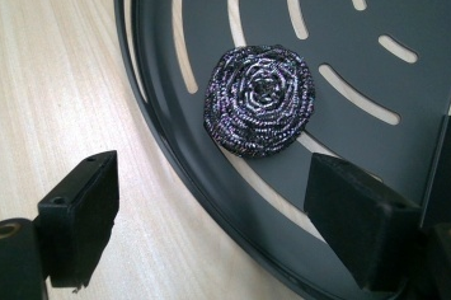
[request] From the camera's point of view, which is nearer: the dark fan-shaped slotted tray or the round steel-wool scouring ball?
A) the round steel-wool scouring ball
B) the dark fan-shaped slotted tray
[reply] A
[request] How wide does the hand have to open to take the round steel-wool scouring ball?
A) 1 inch
B) 4 inches
C) 2 inches
[reply] C
[request] how far is it the round steel-wool scouring ball at pixel (261, 87) to the dark fan-shaped slotted tray at pixel (394, 150)
A) 6 inches
B) 4 inches
[reply] B
